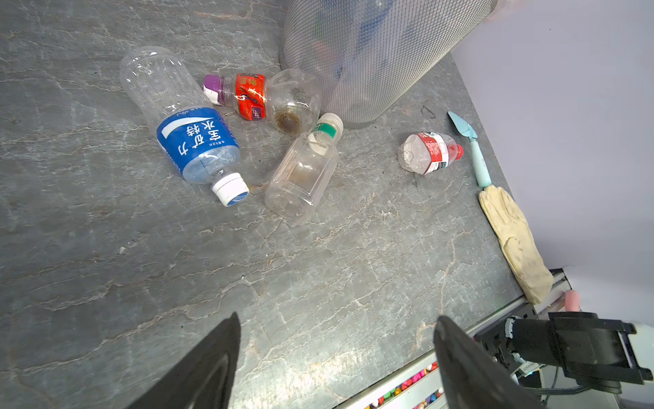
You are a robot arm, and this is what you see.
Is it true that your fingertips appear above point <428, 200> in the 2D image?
No.
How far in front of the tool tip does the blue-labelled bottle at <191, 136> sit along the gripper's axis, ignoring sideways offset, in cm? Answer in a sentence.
Depth-wise, along the approach, the blue-labelled bottle at <191, 136> lies in front of the fingers by 16.2 cm.
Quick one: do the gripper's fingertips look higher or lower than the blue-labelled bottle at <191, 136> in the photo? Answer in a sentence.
The gripper's fingertips are lower in the photo.
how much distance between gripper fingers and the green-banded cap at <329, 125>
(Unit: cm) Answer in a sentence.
The green-banded cap at <329, 125> is located 28.1 cm from the end effector's fingertips.
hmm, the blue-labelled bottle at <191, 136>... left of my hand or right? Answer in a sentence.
The lateral correction needed for the blue-labelled bottle at <191, 136> is to the left.
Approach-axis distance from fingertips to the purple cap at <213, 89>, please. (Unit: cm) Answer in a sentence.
For the fingertips to be even with the purple cap at <213, 89>, the arm must advance 24.9 cm.
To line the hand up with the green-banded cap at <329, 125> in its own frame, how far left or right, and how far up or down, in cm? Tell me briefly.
Move the gripper 0.2 cm right and 3.0 cm up.
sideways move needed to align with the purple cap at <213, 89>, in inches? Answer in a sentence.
The TCP must translate sideways to align with the purple cap at <213, 89>, by 5.5 in left.
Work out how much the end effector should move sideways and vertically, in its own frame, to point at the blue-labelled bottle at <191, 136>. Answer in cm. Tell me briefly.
You'd move 13.1 cm left and 4.1 cm up.
